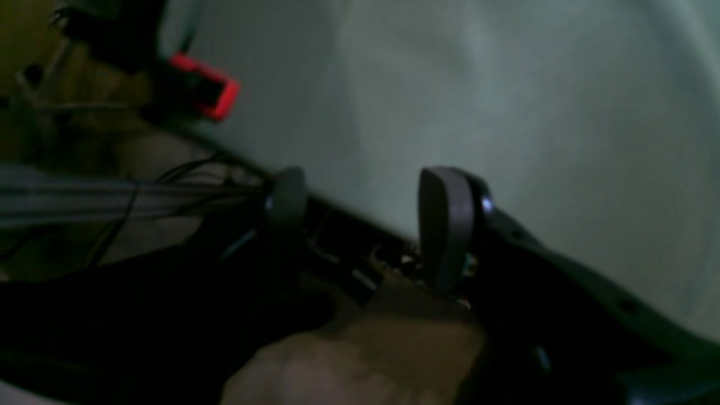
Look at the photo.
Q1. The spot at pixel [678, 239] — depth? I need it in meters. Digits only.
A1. 0.161

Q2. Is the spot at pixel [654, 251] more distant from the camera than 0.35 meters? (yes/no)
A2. no

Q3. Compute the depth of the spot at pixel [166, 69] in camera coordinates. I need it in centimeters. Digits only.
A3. 19.5

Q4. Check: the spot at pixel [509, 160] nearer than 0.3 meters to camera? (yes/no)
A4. yes

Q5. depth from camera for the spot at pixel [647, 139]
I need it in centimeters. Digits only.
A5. 16.4

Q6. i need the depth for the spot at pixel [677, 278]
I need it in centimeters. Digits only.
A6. 16.1

